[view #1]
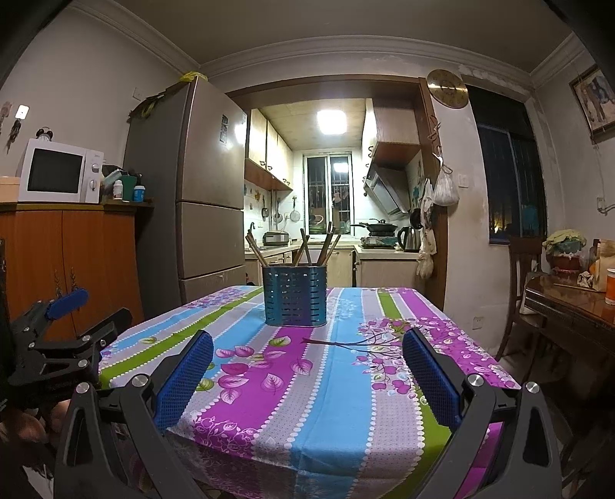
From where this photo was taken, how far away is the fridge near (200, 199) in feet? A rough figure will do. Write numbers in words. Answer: Three feet
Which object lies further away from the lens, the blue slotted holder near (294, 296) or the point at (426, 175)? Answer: The point at (426, 175)
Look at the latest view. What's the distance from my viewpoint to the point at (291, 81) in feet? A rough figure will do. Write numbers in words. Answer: Five feet
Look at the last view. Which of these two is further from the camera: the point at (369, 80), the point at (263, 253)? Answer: The point at (263, 253)
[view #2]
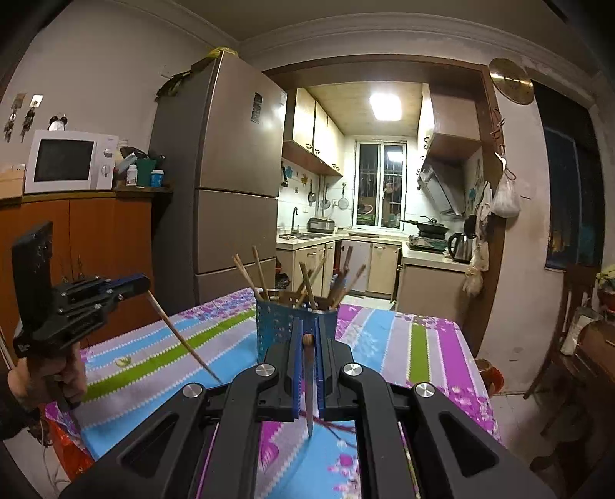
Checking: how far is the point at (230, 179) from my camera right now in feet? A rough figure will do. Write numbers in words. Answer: Three feet
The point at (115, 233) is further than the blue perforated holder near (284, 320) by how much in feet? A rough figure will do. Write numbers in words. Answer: One foot
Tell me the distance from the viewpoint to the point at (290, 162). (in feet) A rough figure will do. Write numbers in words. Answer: Nine feet
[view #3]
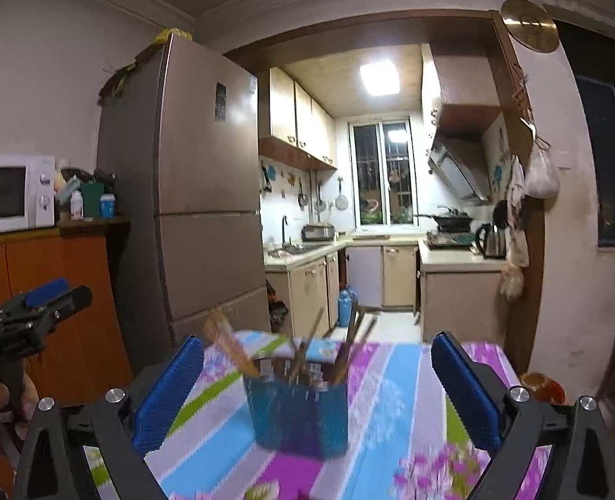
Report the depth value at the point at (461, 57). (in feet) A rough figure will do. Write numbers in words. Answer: Four feet
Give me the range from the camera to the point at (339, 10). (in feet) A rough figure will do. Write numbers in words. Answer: Four feet
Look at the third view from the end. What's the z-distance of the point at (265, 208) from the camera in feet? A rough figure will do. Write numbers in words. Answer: Eleven feet
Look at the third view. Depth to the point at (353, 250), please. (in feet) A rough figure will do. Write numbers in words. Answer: Ten feet
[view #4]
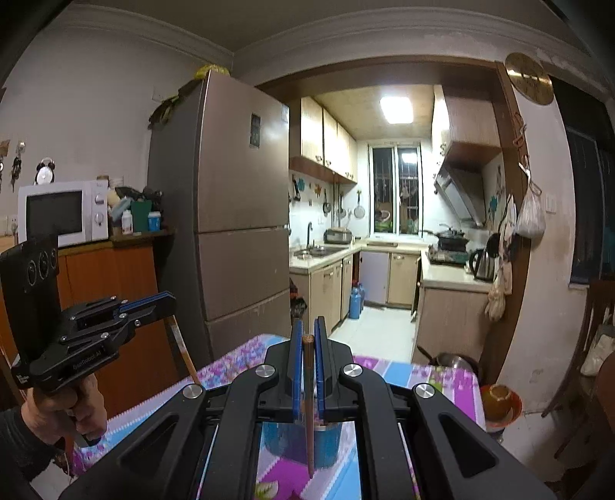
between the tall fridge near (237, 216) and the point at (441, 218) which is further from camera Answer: The point at (441, 218)
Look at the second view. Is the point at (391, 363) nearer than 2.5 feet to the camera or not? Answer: Yes
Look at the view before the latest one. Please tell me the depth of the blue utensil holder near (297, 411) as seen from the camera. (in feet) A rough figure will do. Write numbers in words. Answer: One foot
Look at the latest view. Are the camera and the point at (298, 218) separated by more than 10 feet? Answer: No
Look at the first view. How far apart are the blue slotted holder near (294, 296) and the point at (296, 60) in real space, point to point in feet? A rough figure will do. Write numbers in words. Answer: Six feet
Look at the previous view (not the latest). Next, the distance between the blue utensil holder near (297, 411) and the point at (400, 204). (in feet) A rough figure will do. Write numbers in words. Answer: Eleven feet
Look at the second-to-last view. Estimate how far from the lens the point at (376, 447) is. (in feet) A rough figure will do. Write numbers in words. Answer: One foot
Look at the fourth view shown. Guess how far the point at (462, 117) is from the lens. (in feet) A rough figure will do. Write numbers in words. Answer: Three feet
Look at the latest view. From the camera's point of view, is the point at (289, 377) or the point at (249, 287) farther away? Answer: The point at (249, 287)
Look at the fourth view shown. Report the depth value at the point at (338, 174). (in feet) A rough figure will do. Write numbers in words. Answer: Eight feet
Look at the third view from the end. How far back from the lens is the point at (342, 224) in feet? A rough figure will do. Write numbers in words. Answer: Eleven feet
